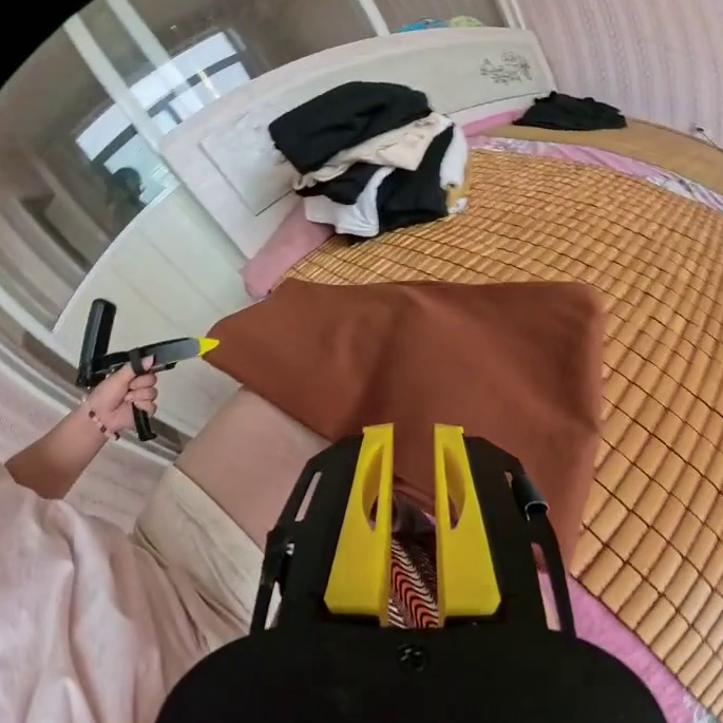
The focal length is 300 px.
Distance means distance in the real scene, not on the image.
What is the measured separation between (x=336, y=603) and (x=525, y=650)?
4.1 cm

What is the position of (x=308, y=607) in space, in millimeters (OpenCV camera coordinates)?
(-14, 51, 49)

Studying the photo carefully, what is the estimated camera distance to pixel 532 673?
0.025 metres

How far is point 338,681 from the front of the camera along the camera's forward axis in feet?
0.101

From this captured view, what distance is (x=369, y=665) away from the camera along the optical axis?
0.033 m

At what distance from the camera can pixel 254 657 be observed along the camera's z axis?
35mm

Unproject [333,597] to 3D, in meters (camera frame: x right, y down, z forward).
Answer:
(-0.009, 0.051, 0.052)

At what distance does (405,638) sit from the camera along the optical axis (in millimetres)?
37

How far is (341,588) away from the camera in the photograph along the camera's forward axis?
0.175ft

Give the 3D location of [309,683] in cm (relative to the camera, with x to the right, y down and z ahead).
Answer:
(-1.2, 5.3, 3.1)

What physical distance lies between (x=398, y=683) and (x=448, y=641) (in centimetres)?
1.2

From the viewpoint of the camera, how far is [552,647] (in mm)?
28

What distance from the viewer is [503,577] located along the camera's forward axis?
49mm

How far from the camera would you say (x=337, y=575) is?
0.186 ft
